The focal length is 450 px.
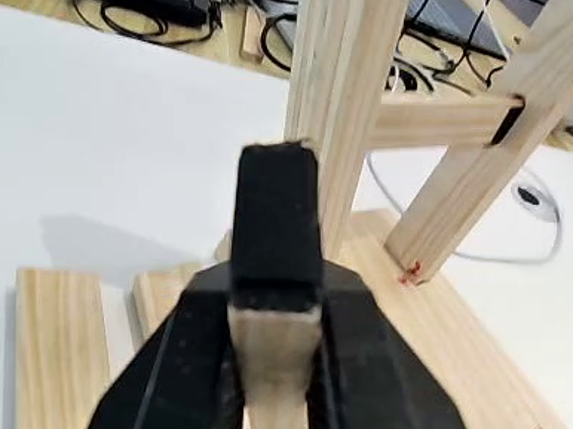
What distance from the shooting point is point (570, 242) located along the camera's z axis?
46.2 cm

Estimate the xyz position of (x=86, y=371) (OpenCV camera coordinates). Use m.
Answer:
(-0.089, 0.070, 0.193)

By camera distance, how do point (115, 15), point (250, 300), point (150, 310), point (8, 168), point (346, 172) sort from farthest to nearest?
point (115, 15) → point (8, 168) → point (150, 310) → point (346, 172) → point (250, 300)

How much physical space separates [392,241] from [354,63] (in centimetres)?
17.4

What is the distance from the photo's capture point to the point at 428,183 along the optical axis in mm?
285

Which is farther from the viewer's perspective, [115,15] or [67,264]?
[115,15]

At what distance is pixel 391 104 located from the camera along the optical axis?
0.20m

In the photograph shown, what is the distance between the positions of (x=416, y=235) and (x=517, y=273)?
0.16 m

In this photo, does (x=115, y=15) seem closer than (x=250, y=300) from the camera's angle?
No

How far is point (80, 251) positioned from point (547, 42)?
27.2 cm

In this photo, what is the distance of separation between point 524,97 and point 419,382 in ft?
0.74

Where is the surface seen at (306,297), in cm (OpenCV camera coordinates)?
(0.3, 1.2, 6.3)

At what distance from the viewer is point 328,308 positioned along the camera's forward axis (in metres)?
0.07

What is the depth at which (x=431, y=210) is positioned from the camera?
0.928 ft

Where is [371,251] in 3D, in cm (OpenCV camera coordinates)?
(5.8, 2.5, 30.5)

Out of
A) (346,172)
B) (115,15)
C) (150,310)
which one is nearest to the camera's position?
(346,172)

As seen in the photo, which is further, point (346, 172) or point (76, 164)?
point (76, 164)

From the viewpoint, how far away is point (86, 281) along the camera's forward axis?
22.6cm

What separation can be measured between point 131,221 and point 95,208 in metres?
0.02

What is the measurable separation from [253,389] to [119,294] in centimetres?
19.5

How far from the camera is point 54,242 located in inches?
10.16

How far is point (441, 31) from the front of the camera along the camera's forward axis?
82.4 cm

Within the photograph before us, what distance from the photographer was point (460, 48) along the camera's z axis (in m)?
0.83
